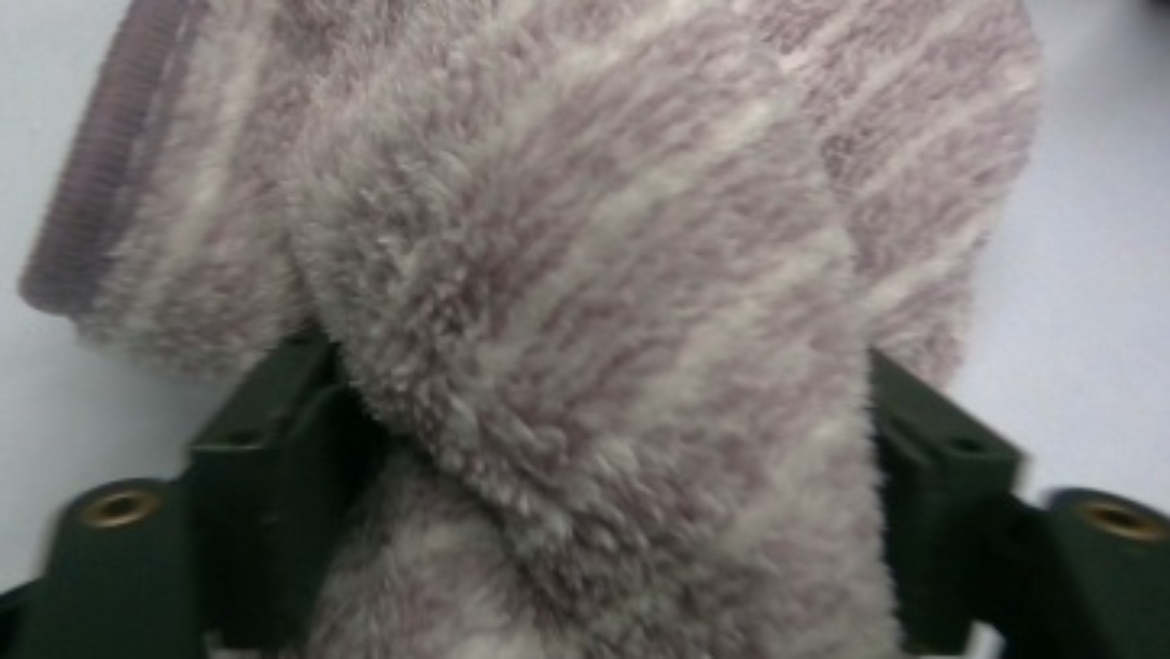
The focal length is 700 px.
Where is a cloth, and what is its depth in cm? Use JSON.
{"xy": [589, 269], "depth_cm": 6.4}
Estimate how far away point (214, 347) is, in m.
0.08
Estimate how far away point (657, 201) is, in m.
0.06
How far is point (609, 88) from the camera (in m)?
0.06
